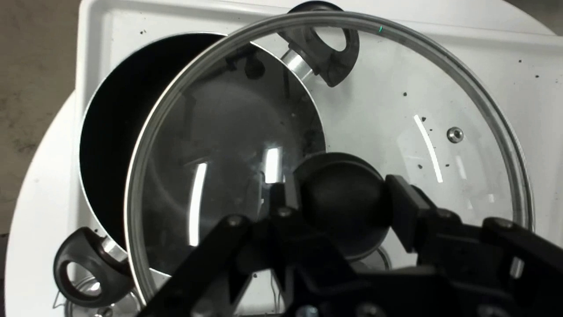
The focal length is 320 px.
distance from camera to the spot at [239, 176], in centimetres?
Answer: 21.4 centimetres
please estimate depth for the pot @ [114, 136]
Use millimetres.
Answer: 354 millimetres
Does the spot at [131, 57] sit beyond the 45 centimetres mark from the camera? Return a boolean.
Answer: false
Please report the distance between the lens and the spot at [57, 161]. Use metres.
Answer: 0.418 metres
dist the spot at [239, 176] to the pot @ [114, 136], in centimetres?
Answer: 21.2 centimetres
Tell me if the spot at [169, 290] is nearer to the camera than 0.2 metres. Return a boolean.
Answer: true
